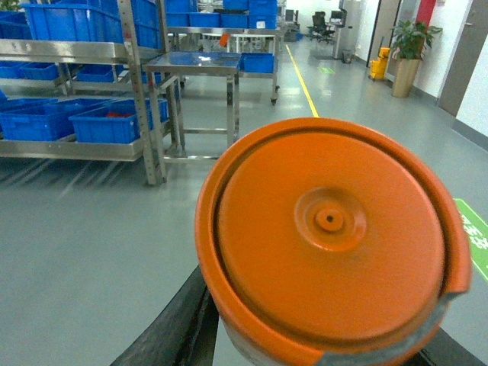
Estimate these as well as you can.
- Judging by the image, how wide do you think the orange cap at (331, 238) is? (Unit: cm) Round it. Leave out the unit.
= 6
